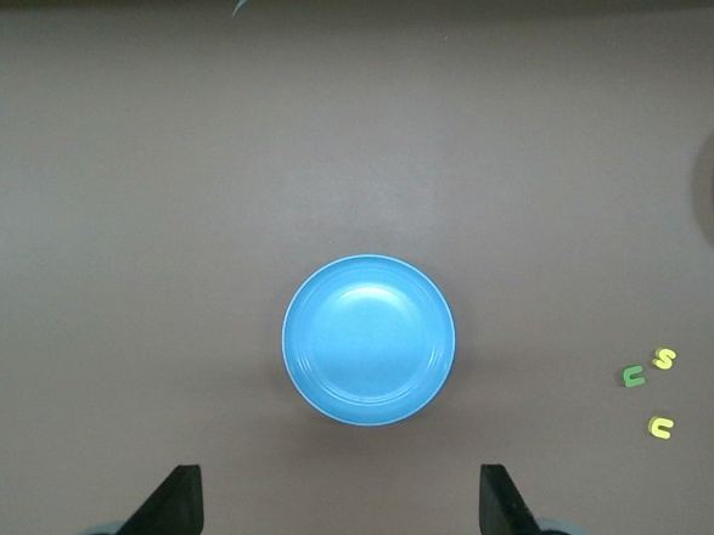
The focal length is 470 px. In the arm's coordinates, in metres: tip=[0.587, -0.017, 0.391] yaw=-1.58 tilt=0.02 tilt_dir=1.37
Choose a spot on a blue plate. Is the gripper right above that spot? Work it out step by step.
Blue plate: at (366, 328)
Spot straight below the gripper: (369, 321)
Gap right in the image ≈ -0.003 m
Gap up in the image ≈ -0.008 m
Image right, in the arm's axes = (cos(yaw), sin(yaw)) = (cos(-1.58), sin(-1.58)) = (-0.009, -1.000)
Image up, in the arm's axes = (-sin(yaw), cos(yaw)) = (1.000, -0.009)
Move = gap right * image right + gap up * image up = -0.003 * (-0.009, -1.000) + (-0.008) * (1.000, -0.009) = (-0.008, 0.003) m
Goal = tip + move = (0.587, -0.017) + (-0.008, 0.003) = (0.579, -0.014) m
Distance to move = sqrt((-0.008)^2 + 0.003^2) = 0.009 m
Lined up (within 0.02 m)? 0.009 < 0.02, so yes
